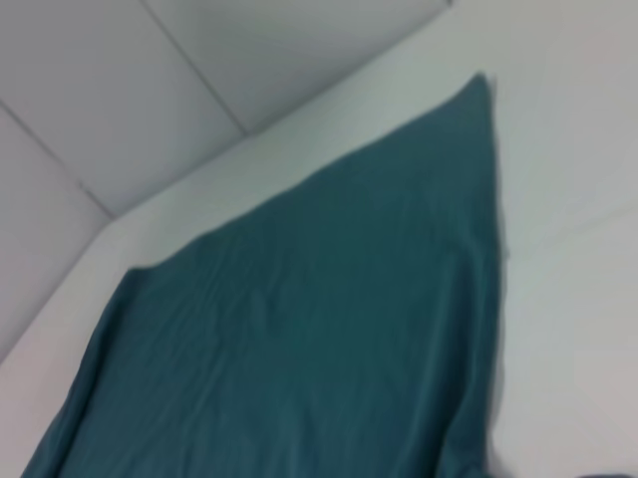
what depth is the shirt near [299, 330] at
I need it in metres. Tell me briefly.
Its depth is about 0.473 m.
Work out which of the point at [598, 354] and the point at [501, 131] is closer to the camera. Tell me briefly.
Closer: the point at [598, 354]
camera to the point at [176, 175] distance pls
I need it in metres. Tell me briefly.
Its depth is about 1.134 m.
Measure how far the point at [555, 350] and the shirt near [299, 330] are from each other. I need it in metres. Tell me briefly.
About 0.214 m, straight-line.
